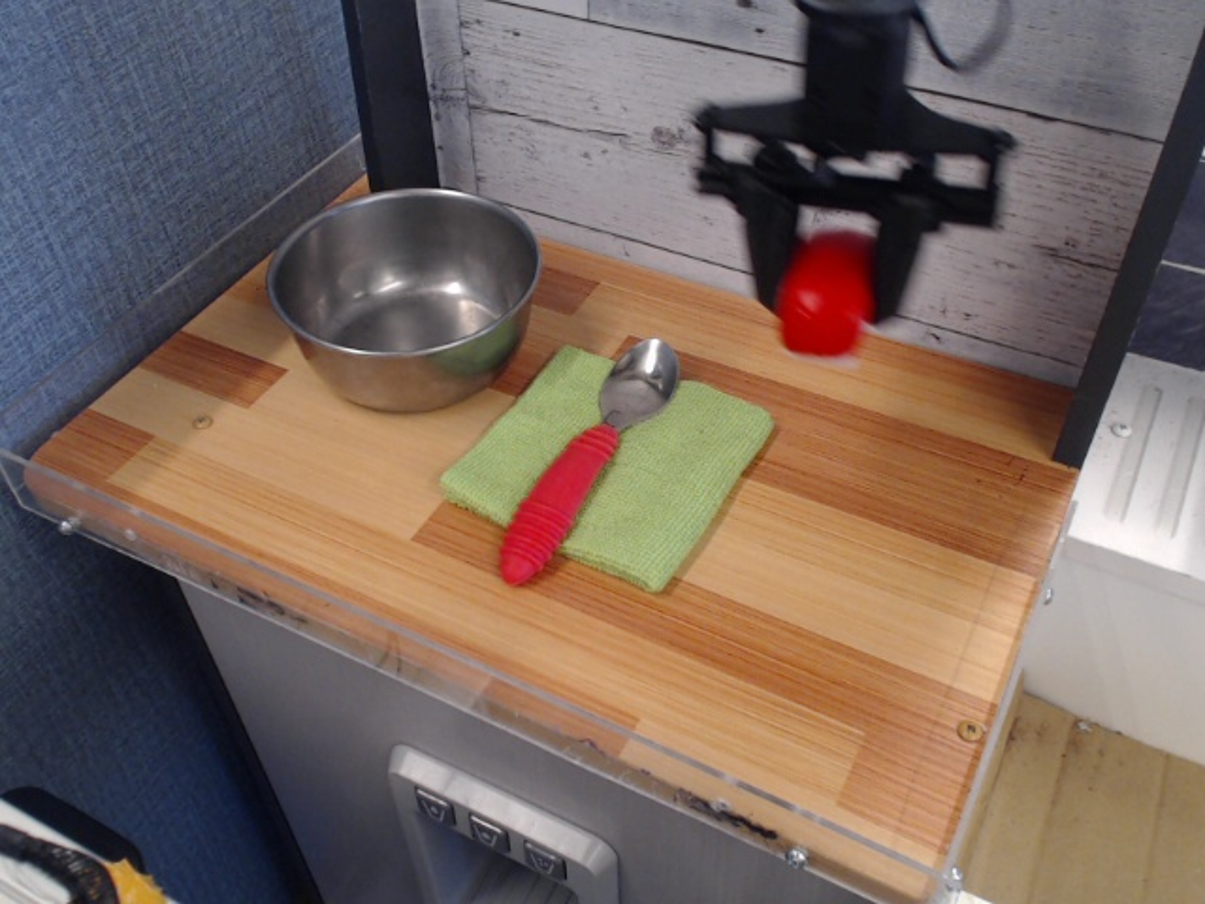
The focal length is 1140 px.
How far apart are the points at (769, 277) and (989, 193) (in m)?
0.078
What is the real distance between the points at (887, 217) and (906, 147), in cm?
2.3
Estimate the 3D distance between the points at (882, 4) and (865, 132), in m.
0.041
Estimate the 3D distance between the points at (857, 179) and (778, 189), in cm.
2.7
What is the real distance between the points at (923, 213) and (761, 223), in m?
0.054
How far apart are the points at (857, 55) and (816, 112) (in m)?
0.022
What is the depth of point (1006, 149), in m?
0.355
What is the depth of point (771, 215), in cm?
38.7
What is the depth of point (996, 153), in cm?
35.4
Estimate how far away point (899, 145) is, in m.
0.360
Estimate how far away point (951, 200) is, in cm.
36.9
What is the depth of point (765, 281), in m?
0.405
